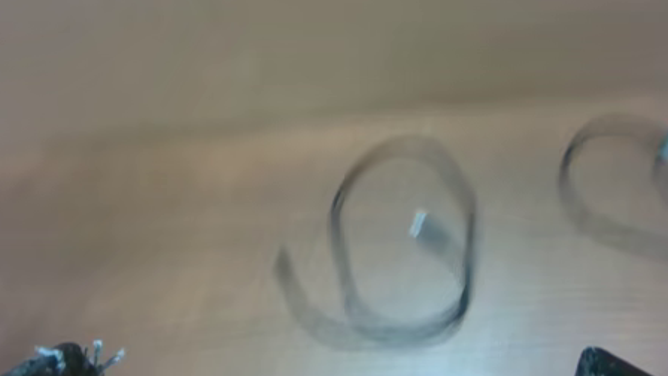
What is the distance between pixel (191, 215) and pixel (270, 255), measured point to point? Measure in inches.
Somewhere around 5.2 inches.
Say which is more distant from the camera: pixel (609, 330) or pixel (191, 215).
Pixel (191, 215) lies farther out.
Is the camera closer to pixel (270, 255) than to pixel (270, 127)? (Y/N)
Y.
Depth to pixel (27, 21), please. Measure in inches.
About 21.7 inches from the camera.
